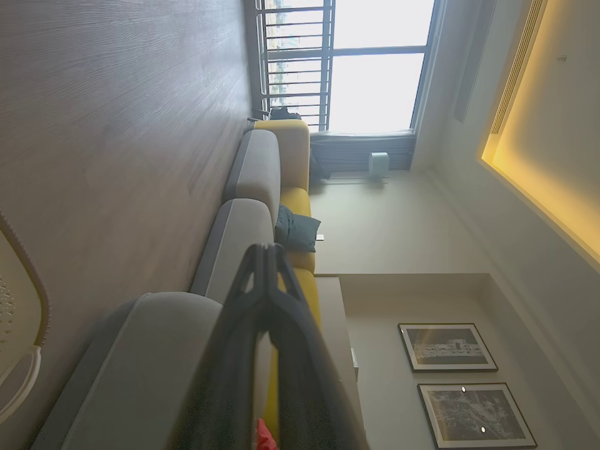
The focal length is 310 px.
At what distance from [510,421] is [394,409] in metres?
0.764

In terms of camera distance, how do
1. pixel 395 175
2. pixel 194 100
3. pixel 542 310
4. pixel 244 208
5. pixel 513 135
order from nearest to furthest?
pixel 194 100 < pixel 244 208 < pixel 542 310 < pixel 513 135 < pixel 395 175

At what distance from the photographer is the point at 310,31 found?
3.085m

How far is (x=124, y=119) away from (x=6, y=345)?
0.666 m

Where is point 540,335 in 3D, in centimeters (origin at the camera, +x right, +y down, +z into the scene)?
(173.5, 79.7, 230.8)

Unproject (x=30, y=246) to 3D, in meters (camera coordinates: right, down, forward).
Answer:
(-0.496, 0.041, 0.515)

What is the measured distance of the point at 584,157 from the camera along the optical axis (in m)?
2.360

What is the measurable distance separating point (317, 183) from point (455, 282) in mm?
1697

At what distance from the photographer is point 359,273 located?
252.0 centimetres

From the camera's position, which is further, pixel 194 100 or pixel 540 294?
pixel 540 294

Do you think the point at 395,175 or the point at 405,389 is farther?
the point at 395,175

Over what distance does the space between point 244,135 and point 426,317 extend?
2154 mm

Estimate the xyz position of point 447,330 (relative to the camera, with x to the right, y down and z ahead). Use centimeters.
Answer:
(118.9, 86.0, 259.1)

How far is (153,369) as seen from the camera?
0.565 metres

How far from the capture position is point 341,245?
274.9 cm

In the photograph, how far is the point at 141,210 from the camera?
3.049ft

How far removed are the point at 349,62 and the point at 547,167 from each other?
6.957 ft

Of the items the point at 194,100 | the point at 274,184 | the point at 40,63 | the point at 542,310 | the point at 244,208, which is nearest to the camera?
the point at 40,63

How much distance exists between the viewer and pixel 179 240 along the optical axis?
4.026ft

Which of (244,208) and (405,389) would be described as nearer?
(244,208)

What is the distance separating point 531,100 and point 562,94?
291 millimetres

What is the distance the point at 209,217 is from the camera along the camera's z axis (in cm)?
163.8

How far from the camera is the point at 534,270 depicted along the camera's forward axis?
257.3 centimetres
